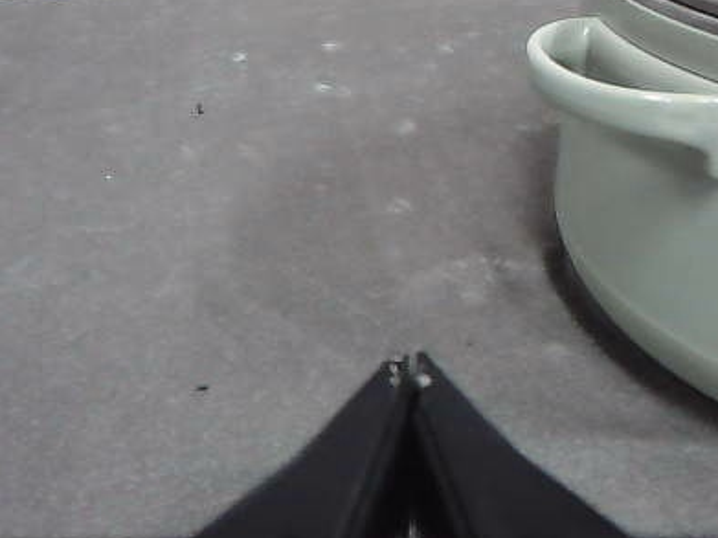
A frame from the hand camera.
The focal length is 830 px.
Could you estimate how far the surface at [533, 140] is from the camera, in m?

About 0.45 m

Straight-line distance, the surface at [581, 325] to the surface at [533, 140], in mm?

About 159 mm

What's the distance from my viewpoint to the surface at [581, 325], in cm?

About 32 cm

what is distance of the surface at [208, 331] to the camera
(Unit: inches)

About 13 in

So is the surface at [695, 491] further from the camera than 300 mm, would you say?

No

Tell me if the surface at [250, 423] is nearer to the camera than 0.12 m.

No

